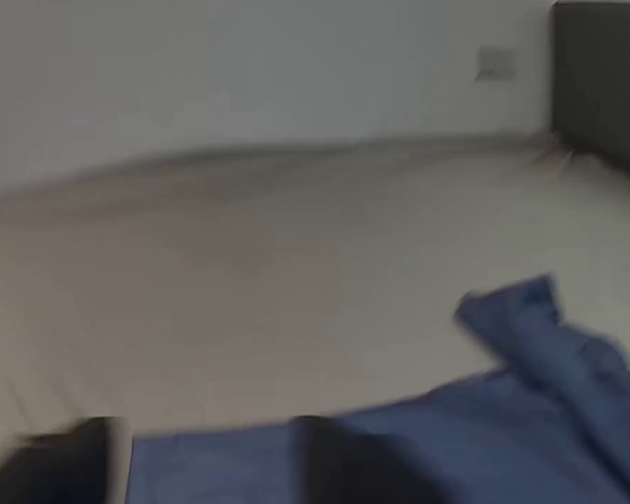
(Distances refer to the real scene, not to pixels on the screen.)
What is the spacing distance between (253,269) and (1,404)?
37.9 cm

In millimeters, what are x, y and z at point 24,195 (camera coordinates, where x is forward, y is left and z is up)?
(894, 801, 162)

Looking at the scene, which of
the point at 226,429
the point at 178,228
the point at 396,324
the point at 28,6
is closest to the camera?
the point at 226,429

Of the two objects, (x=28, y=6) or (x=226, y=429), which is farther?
(x=28, y=6)

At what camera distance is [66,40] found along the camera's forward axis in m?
0.861

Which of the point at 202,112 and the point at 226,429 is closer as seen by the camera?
the point at 226,429

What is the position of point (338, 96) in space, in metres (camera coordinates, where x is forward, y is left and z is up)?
(1.152, -0.088, 0.464)

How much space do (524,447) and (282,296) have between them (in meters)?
0.336

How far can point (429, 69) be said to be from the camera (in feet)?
3.865

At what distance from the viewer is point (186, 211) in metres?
0.749

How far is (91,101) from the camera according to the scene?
0.968 m

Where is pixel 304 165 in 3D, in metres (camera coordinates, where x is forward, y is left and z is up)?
(0.970, 0.021, 0.213)

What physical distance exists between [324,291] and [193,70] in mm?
818

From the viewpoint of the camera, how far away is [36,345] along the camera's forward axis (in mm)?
404

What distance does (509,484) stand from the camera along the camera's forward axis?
0.915 feet

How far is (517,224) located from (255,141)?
77.4 centimetres

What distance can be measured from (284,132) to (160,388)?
0.942 meters

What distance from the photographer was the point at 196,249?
623 mm

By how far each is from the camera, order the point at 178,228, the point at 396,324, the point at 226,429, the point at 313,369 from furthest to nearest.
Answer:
the point at 178,228 > the point at 396,324 > the point at 313,369 > the point at 226,429

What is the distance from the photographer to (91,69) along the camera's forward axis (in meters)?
0.924

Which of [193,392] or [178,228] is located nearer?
[193,392]

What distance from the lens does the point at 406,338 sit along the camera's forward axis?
448 millimetres

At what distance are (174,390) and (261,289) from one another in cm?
19.6
